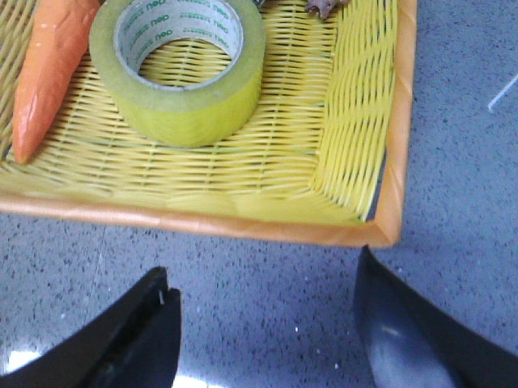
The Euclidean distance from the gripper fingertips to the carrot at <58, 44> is 244 millimeters.
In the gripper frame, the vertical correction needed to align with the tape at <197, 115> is 25 millimeters up.
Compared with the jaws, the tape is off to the left.
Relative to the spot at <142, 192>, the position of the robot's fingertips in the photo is lower.
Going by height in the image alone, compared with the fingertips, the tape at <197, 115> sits higher.
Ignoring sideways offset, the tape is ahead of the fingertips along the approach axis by 147 millimeters.
